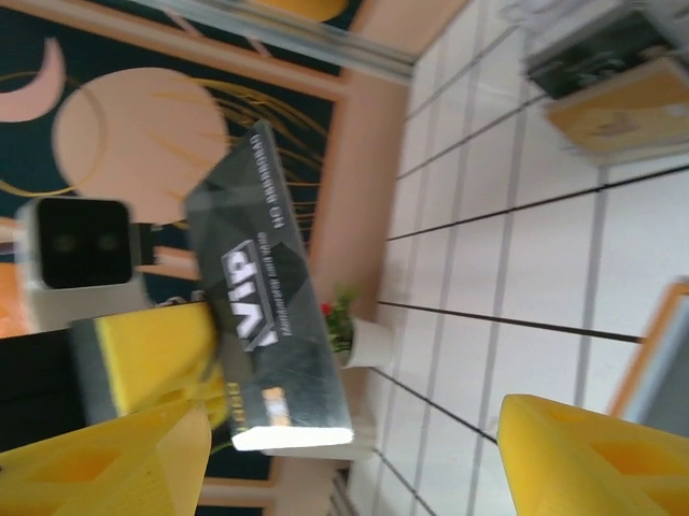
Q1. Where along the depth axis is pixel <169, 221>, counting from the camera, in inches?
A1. 26.4

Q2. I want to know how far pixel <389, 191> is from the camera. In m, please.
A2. 0.720

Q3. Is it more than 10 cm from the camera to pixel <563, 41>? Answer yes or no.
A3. Yes

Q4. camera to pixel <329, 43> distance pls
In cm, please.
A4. 72.4

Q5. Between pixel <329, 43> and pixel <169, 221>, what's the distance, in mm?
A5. 404

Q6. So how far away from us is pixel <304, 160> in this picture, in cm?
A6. 72.8

